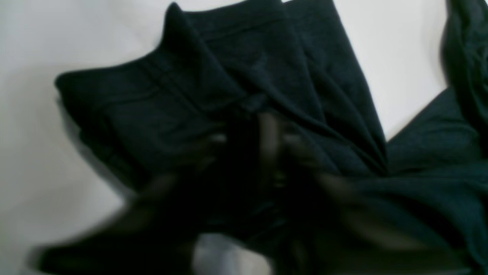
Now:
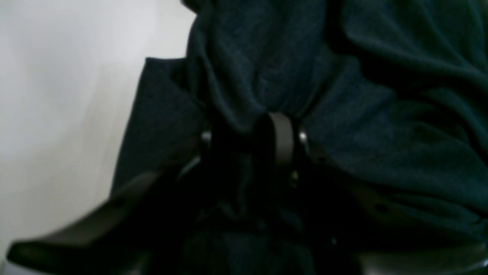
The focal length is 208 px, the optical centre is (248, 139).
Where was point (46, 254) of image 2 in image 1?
on the gripper
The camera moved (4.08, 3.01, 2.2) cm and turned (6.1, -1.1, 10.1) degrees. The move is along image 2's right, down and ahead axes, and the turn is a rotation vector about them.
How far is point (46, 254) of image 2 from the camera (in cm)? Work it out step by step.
Same point in image 1: it moves with the camera, so can't triangulate
Estimated depth ≈ 4.0 cm
